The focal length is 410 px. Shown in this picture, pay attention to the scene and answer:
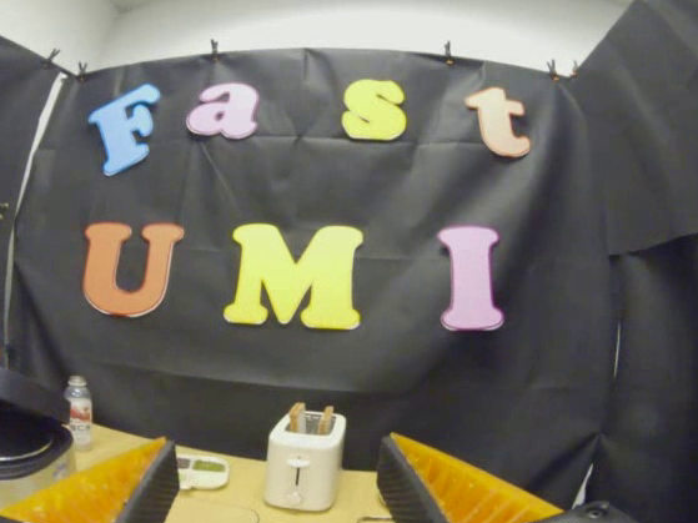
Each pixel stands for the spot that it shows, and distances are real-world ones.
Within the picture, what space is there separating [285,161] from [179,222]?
369 mm

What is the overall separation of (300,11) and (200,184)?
3.268ft

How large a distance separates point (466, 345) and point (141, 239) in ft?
3.179

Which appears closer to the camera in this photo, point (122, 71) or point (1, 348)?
point (1, 348)

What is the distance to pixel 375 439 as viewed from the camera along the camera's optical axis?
94.1 cm

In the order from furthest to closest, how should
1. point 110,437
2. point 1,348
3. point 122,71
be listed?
point 122,71
point 1,348
point 110,437

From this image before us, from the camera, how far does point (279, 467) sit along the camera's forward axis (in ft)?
1.939

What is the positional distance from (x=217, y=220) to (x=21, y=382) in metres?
0.801

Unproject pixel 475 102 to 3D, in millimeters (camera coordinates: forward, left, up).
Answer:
(1172, -432, 584)

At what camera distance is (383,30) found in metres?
1.315

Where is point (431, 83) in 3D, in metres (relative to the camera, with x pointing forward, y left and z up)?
(1.203, -0.300, 0.675)

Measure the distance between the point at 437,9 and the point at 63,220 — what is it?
175.5cm

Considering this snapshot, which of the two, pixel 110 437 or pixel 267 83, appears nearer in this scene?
pixel 110 437

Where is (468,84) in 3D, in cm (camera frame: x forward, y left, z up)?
(120.2, -43.4, 68.1)

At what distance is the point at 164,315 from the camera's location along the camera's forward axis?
1013 millimetres

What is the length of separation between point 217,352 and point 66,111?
1.182 m

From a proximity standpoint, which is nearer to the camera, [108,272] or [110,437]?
[110,437]

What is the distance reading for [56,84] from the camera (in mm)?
1167

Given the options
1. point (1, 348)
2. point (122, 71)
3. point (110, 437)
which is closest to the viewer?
point (110, 437)

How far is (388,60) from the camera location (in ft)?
3.985

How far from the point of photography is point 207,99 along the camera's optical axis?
115.8 cm

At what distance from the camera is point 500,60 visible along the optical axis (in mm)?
1288

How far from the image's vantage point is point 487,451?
92.6 cm
